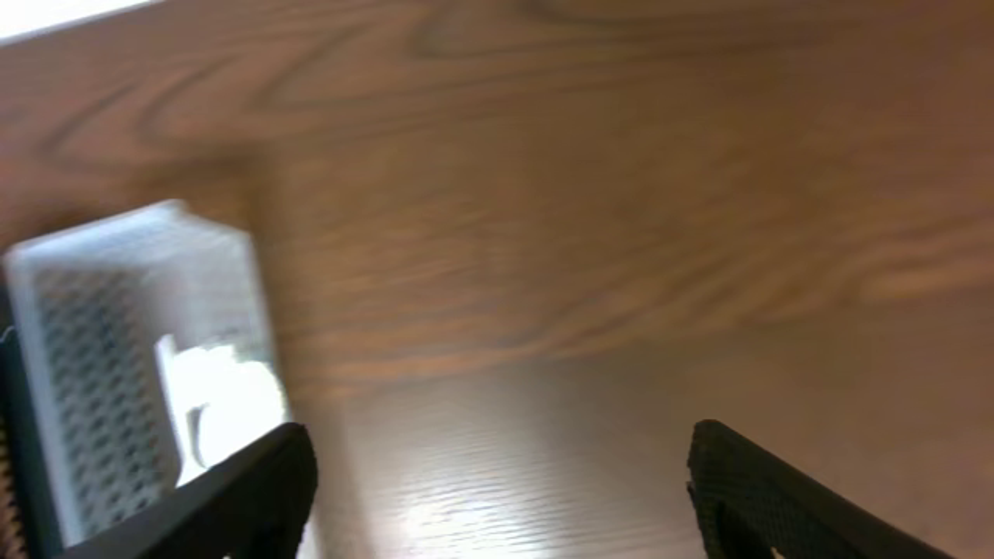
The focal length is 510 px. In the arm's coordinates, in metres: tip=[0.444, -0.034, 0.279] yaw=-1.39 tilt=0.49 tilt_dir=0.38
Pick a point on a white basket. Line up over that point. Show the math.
White basket: at (143, 277)
Spot straight below the gripper: (535, 344)
Error right in the picture ≈ -0.318 m
Error up in the picture ≈ 0.051 m
Picture right, in the arm's axes = (cos(yaw), sin(yaw)) = (cos(-1.39), sin(-1.39)) = (0.180, -0.984)
Picture up, in the arm's axes = (-sin(yaw), cos(yaw)) = (0.984, 0.180)
Move = error right * picture right + error up * picture up = -0.318 * (0.180, -0.984) + 0.051 * (0.984, 0.180) = (-0.007, 0.322) m
New position = tip + move = (0.444, -0.034) + (-0.007, 0.322) = (0.437, 0.288) m
Distance to move = sqrt((-0.007)^2 + 0.322^2) = 0.322 m
Lined up before the move (within 0.02 m)? 0.322 >= 0.02, so no
